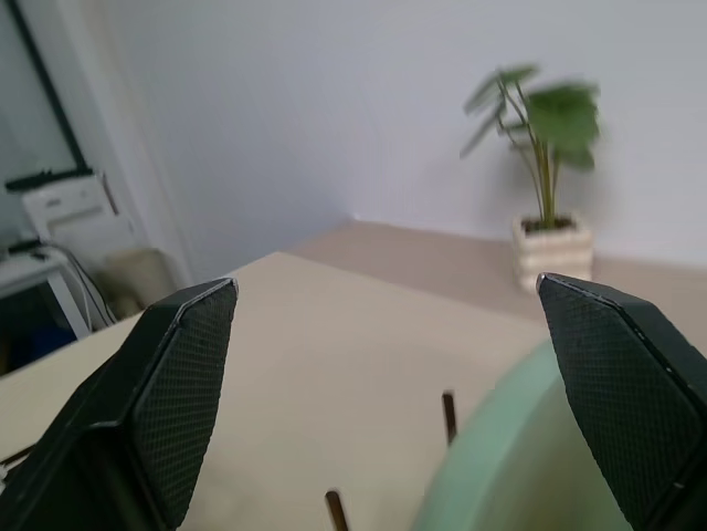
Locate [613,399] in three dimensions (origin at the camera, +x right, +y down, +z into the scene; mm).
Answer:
(46, 23, 74)

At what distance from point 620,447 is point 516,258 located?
0.555m

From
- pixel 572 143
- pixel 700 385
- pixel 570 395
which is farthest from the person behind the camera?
pixel 572 143

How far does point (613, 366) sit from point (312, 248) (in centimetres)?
81.9

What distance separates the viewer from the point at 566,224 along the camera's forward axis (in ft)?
1.881

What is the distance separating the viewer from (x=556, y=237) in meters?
0.550

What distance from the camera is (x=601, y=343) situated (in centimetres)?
7.7

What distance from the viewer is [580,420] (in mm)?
85

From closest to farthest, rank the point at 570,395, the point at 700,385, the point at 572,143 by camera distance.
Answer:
the point at 700,385 < the point at 570,395 < the point at 572,143

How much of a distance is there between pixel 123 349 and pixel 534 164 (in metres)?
0.667

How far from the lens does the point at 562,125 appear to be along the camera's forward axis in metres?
0.485

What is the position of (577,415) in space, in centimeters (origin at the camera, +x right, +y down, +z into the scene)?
(4.6, 3.0, 8.6)

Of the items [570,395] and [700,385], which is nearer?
[700,385]

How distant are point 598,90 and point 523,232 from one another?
202 millimetres

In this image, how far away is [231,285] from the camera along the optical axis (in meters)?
0.100

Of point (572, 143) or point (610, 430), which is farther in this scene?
point (572, 143)

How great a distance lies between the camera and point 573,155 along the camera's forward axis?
20.47 inches

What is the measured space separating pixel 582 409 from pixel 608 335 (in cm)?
1.8

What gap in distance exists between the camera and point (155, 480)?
0.062m

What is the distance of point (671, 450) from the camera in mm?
61

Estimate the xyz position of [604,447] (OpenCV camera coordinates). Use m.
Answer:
(0.046, 0.032, 0.077)

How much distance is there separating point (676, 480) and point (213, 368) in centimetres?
7.7
